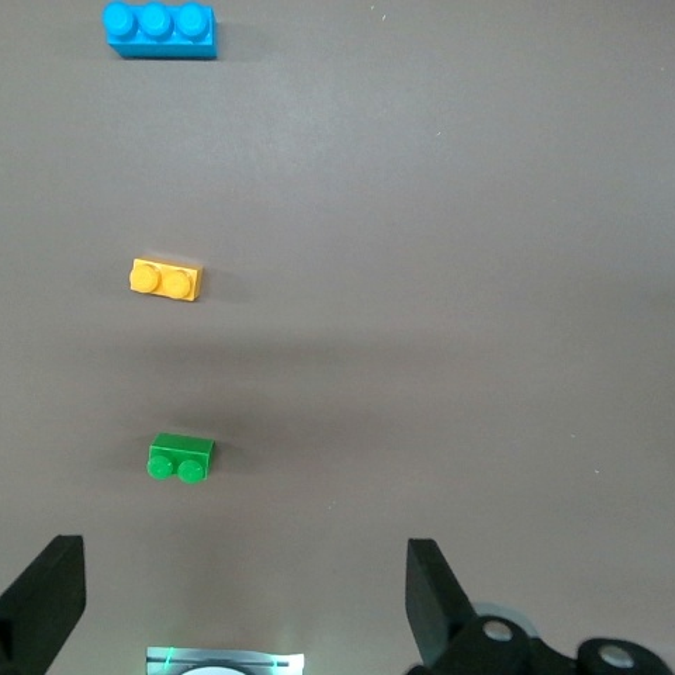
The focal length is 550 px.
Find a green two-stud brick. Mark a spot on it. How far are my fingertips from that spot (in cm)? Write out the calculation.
Where the fingertips would meet: pixel (248, 549), depth ≈ 16.4 cm
Green two-stud brick: pixel (180, 459), depth ≈ 57.2 cm
Ahead = object depth - fingertip depth = 57.2 - 16.4 = 40.8 cm
Right of the fingertips ≈ -9.7 cm
Down from the fingertips ≈ 5.9 cm
Total distance = sqrt(ahead^2 + right^2 + down^2) = sqrt(40.8^2 + (-9.7)^2 + 5.9^2) = 42.4 cm
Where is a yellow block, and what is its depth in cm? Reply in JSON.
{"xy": [166, 280], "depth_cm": 52.9}
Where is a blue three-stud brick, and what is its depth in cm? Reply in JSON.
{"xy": [161, 28], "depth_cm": 46.9}
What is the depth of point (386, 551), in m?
0.645
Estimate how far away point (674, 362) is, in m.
0.589
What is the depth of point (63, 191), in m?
0.549
